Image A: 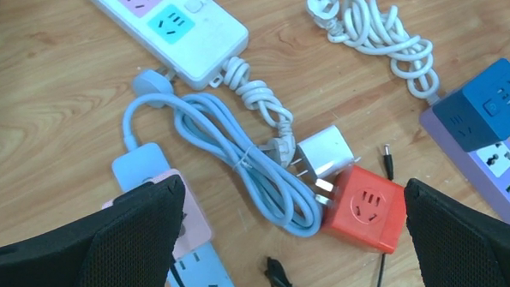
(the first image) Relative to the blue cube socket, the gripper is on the left.
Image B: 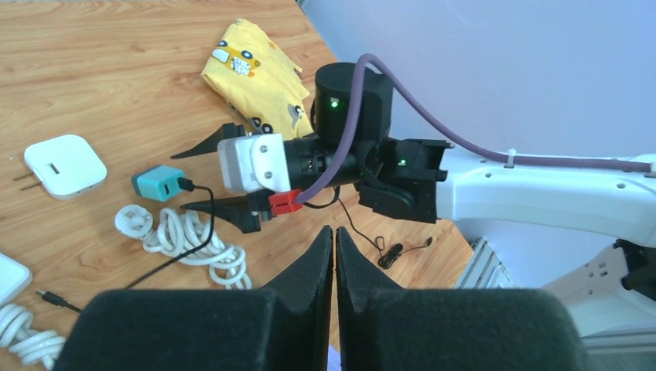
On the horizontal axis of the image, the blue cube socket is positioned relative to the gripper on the left.
